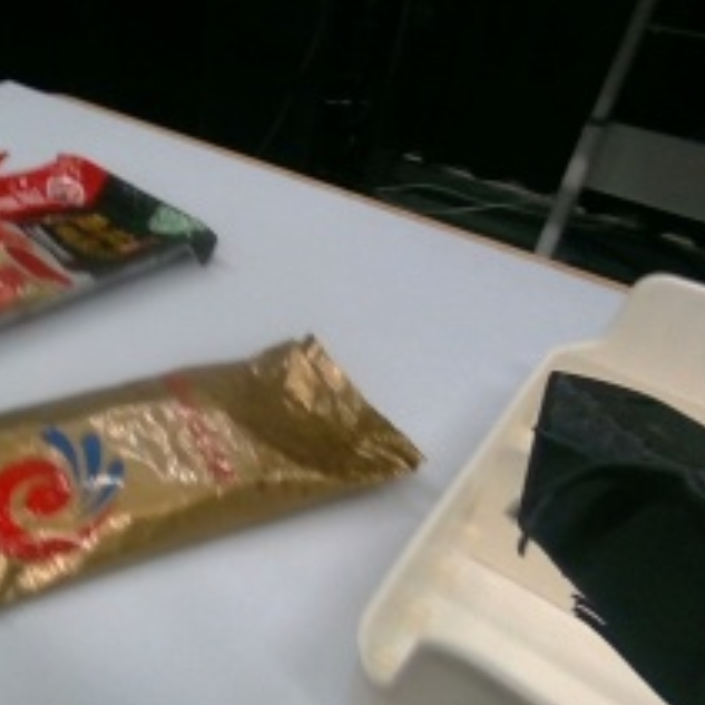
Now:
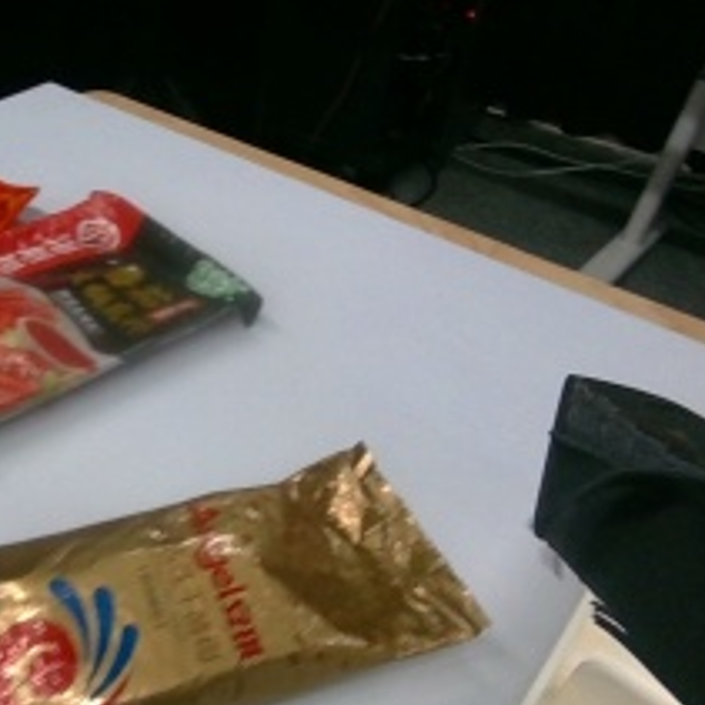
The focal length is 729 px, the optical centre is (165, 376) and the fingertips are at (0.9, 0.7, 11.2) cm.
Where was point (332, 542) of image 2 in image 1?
[289, 408]
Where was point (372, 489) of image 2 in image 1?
[322, 369]
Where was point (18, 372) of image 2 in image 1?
[0, 282]
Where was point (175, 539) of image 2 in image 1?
[152, 398]
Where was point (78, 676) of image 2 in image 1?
[71, 500]
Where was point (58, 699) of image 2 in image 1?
[53, 519]
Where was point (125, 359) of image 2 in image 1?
[96, 278]
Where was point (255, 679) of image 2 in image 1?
[228, 501]
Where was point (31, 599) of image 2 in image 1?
[25, 445]
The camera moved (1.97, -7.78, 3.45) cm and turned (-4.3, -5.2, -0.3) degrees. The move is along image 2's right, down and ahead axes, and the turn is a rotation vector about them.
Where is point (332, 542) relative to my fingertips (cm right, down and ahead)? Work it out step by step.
In image 1: (289, 408)
Lens distortion: small
With the camera's turn undone = (289, 408) rotated by (4.3, 5.2, 0.3) degrees = (358, 354)
Shift in y = 354 - 542 = -188 px
Pixels from centre = 354 - 376 = -22 px
Depth = (focal length * move down - pixels from centre * move ahead) / shift = (729 * (-7.78) - (-22) * 3.45) / (-188) = (-5671.62 - (-75.9)) / (-188) = -5595.72 / (-188) = 29.8 cm
Right of the camera = (x - centre x) * depth / focal length = (332 - 165) * 29.8 / 729 = 6.8 cm
Down from the camera = (y - centre y) * depth / focal length = (542 - 376) * 29.8 / 729 = 6.8 cm
From the fingertips = (right, down, depth) - fingertips = (6.8, 6.8, 29.8) - (0.9, 0.7, 11.2) = (5.9, 6.1, 18.6) cm
Between the fingers? no
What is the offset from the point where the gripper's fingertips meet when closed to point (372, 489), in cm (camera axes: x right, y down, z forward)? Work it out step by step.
In image 1: (322, 369)
Lens distortion: small
With the camera's turn undone = (322, 369) rotated by (4.3, 5.2, 0.3) degrees = (394, 314)
Shift in y = 314 - 489 = -175 px
Pixels from centre = 314 - 376 = -62 px
Depth = (focal length * move down - pixels from centre * move ahead) / shift = (729 * (-7.78) - (-62) * 3.45) / (-175) = (-5671.62 - (-213.9)) / (-175) = -5457.72 / (-175) = 31.2 cm
Right of the camera = (x - centre x) * depth / focal length = (372 - 165) * 31.2 / 729 = 8.9 cm
Down from the camera = (y - centre y) * depth / focal length = (489 - 376) * 31.2 / 729 = 4.8 cm
From the fingertips = (right, down, depth) - fingertips = (8.9, 4.8, 31.2) - (0.9, 0.7, 11.2) = (8.0, 4.1, 20.0) cm
Between the fingers? no
